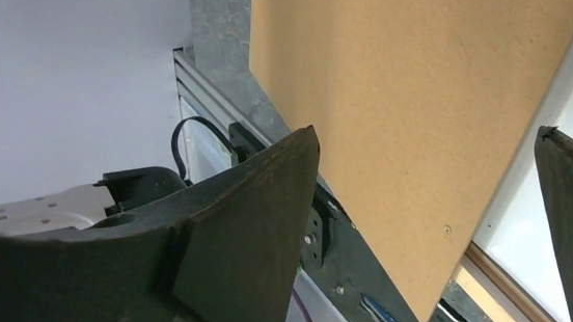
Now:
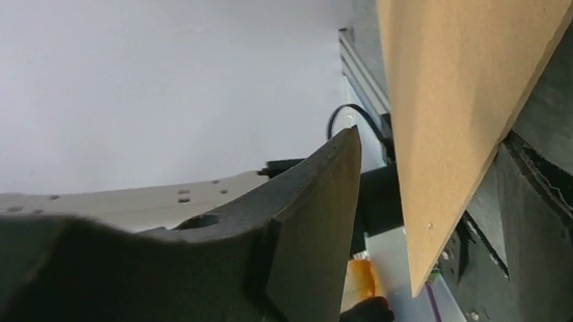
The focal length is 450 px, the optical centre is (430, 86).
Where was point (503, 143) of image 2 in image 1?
on the gripper
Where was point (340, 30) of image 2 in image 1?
[176, 50]
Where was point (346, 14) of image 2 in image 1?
[183, 31]
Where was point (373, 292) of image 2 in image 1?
out of view
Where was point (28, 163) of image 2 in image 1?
out of view
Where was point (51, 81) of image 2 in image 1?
out of view
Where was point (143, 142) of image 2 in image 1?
out of view
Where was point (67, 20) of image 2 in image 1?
out of view
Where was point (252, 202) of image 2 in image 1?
on the gripper
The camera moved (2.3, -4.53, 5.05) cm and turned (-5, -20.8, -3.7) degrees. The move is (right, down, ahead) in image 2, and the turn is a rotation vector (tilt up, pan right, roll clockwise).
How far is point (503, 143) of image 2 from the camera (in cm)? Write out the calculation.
Same point in image 1: it moves with the camera, so can't triangulate
Estimated depth ≈ 12.9 cm
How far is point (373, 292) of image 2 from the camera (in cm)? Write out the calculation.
Same point in image 1: out of view, so can't triangulate
Estimated depth ≈ 81.1 cm
